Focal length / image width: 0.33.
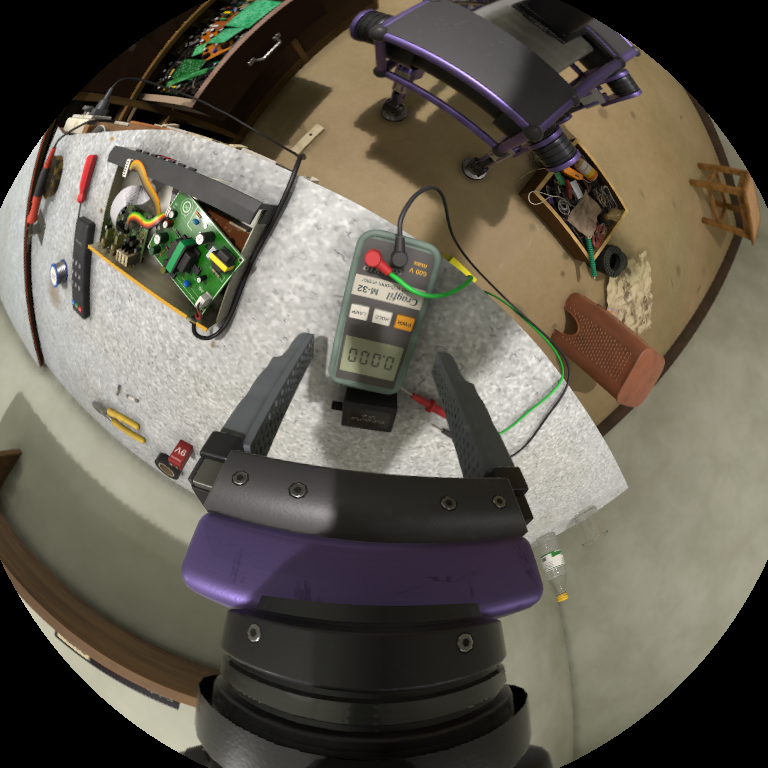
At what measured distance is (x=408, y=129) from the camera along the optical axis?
55.7cm

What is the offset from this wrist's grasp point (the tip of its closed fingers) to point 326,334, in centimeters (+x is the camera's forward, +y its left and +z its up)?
(5.4, 4.5, 2.4)

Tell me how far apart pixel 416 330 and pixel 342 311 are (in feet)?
0.187

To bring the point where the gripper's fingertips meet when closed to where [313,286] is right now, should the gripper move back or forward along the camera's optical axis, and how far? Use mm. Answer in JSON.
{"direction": "forward", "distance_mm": 29}

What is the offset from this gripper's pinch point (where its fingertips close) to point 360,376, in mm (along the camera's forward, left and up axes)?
(46, 14, -14)

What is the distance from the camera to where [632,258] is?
0.692 metres

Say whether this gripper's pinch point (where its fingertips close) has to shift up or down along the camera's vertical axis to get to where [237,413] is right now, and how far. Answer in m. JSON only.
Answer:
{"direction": "down", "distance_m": 0.032}

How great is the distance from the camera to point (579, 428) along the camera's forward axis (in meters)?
0.290

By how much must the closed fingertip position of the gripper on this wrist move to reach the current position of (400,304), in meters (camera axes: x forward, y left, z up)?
(0.010, -0.018, 0.037)

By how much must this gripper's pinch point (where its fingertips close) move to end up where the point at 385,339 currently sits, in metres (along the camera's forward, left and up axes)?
(0.026, -0.007, 0.014)

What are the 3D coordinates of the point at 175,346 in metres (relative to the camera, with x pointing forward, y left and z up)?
(0.225, 0.243, 0.044)

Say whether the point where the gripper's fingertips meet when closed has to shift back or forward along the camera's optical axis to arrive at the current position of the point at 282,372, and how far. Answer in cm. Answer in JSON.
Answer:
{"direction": "back", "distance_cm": 5.4}

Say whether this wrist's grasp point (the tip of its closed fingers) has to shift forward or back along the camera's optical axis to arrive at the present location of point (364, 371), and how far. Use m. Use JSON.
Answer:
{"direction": "forward", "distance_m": 0.043}

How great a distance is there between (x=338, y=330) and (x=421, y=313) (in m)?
0.063

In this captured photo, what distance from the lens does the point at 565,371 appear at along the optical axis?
3.608 ft

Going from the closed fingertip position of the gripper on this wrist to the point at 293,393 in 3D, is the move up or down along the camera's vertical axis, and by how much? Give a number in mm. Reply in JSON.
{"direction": "down", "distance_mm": 25}

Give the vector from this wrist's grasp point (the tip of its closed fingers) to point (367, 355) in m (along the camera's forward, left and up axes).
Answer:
(0.034, 0.007, 0.002)

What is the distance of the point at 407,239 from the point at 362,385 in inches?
4.85

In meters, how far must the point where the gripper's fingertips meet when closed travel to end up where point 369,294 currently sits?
0.044

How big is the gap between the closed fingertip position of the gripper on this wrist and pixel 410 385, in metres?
0.093
